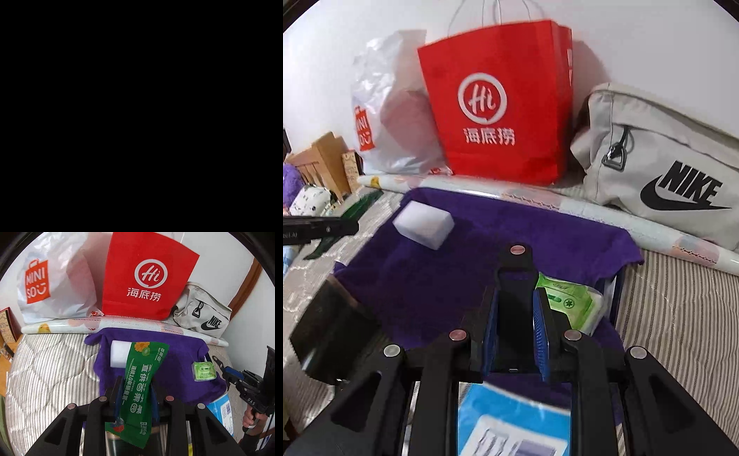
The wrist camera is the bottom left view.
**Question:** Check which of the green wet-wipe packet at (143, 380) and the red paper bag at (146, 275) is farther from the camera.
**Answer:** The red paper bag.

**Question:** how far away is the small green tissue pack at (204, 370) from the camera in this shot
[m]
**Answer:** 0.241 meters.

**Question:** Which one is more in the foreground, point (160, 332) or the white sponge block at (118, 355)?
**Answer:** The white sponge block at (118, 355).

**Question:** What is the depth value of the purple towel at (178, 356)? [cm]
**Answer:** 28.7 centimeters.

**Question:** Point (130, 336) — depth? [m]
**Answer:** 0.246 meters.

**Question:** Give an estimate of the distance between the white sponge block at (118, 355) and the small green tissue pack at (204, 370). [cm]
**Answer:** 22.9 centimeters.

